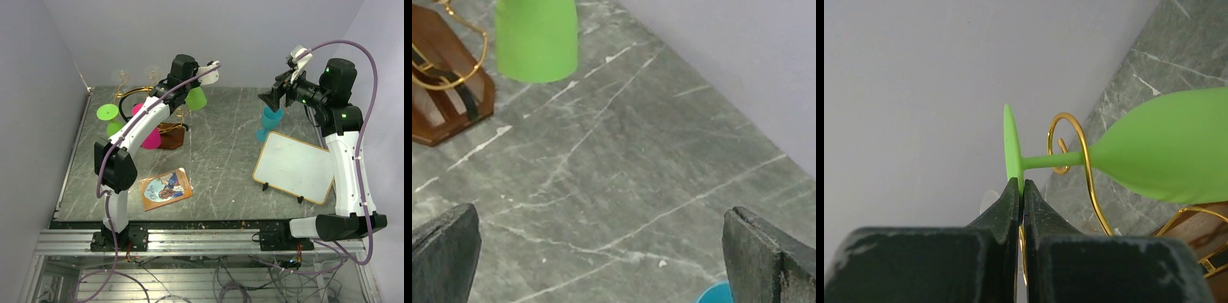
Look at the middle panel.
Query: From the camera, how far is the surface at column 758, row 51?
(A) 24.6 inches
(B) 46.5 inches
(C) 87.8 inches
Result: A
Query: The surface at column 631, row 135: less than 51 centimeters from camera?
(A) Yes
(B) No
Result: B
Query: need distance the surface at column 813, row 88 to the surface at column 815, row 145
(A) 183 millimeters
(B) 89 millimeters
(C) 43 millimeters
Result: B
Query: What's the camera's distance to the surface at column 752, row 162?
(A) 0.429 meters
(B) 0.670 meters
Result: B
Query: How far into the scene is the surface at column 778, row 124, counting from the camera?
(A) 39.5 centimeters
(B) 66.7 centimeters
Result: B
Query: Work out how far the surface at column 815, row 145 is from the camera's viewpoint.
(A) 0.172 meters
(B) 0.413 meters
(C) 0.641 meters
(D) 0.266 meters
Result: C
